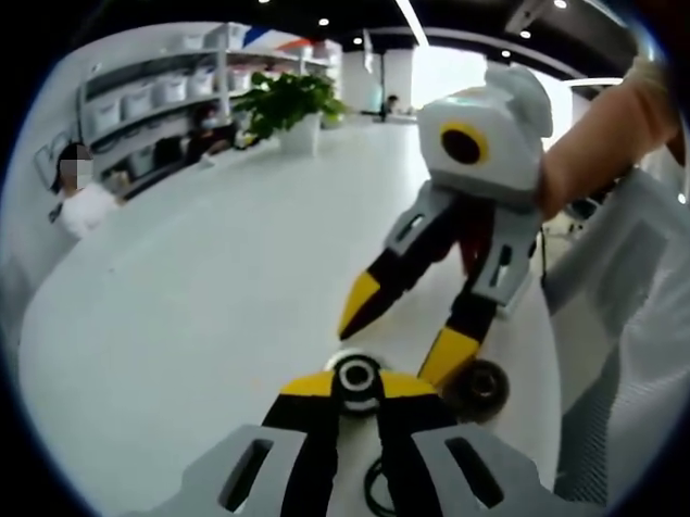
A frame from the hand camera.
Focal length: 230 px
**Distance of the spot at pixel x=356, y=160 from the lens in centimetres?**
57.7

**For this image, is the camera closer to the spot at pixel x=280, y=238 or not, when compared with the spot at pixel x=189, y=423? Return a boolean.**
false

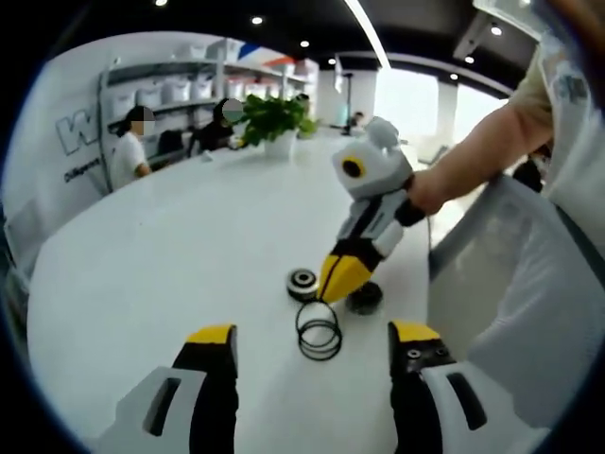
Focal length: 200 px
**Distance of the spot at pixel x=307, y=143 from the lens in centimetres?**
127.8

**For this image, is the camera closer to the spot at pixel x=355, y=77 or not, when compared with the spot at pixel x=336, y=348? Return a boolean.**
false

